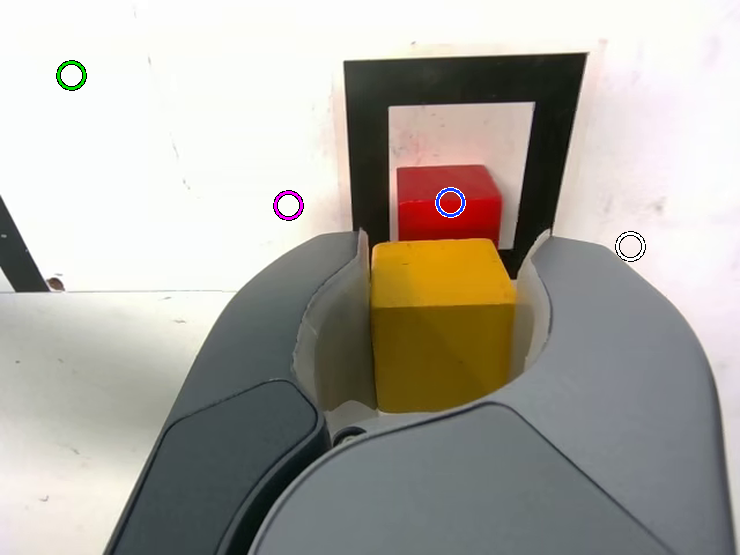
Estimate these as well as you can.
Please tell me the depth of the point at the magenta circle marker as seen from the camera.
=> The camera is separated from the point at the magenta circle marker by 21.5 cm.
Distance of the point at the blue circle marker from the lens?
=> The camera is separated from the point at the blue circle marker by 17.3 cm.
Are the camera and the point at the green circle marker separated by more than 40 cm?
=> Nope
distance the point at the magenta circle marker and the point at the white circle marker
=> The point at the magenta circle marker and the point at the white circle marker are 16.9 cm apart.
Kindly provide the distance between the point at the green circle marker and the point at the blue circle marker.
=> Going straight from the point at the green circle marker to the point at the blue circle marker covers 16.5 cm.
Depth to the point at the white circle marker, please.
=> In camera coordinates, the point at the white circle marker has a depth of 22.2 cm.
